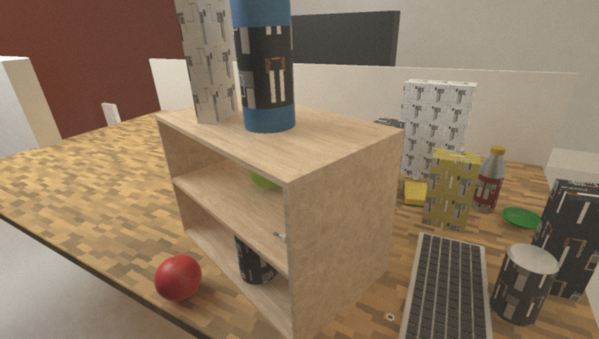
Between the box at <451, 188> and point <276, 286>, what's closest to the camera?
point <276, 286>
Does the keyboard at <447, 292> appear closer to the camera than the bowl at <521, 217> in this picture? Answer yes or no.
yes
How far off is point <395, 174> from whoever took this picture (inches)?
19.9
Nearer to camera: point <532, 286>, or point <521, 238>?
point <532, 286>
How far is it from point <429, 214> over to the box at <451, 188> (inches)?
3.3
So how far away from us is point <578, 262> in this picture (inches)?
19.7
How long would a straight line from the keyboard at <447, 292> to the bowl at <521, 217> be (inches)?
14.2
